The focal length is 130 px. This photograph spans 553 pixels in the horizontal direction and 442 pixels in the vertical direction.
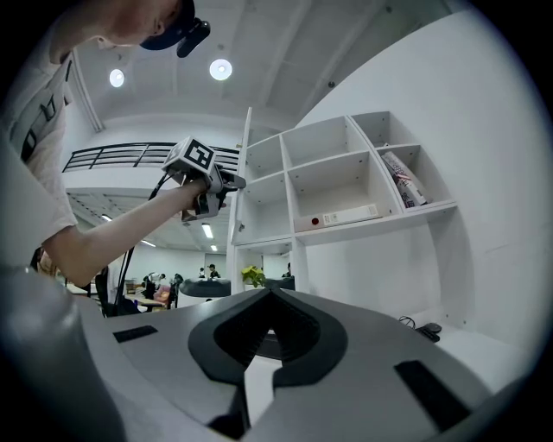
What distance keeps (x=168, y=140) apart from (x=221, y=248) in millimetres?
3777

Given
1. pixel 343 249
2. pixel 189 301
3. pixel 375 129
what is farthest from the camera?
pixel 343 249

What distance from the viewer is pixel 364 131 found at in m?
0.61

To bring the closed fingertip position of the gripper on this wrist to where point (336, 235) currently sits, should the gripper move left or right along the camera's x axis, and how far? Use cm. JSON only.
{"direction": "right", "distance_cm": 25.3}

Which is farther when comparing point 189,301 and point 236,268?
point 189,301

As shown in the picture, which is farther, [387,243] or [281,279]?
[281,279]

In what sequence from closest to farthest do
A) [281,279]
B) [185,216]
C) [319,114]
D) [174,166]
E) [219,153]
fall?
[174,166] → [185,216] → [281,279] → [319,114] → [219,153]

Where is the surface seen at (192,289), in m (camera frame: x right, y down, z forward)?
(-0.612, 0.478, 0.831)

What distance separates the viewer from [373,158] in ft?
1.43

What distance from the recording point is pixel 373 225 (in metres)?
0.40

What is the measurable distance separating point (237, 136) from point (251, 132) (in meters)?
0.53

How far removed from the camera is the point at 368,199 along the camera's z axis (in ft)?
1.95

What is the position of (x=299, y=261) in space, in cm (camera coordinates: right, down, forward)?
(9.3, 13.0, 46.6)

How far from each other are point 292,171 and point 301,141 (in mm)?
330

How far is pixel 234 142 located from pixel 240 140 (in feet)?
0.64

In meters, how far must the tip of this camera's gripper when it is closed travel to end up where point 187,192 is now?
0.24

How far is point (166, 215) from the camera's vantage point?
21.1cm

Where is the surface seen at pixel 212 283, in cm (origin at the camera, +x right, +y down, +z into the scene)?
(-47.7, 45.2, 92.3)

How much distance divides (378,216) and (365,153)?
308mm

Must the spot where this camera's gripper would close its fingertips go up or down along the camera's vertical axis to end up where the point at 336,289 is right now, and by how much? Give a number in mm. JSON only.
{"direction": "down", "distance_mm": 508}

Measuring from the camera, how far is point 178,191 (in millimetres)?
220

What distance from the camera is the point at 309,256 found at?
1412 millimetres

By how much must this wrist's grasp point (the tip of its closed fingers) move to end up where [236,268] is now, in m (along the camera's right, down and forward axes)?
(-0.156, 0.134, 0.434)

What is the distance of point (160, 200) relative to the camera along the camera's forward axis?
0.20 metres

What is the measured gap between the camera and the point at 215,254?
467.6cm

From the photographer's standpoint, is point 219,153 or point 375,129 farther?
point 219,153

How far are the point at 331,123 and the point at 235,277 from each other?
963mm
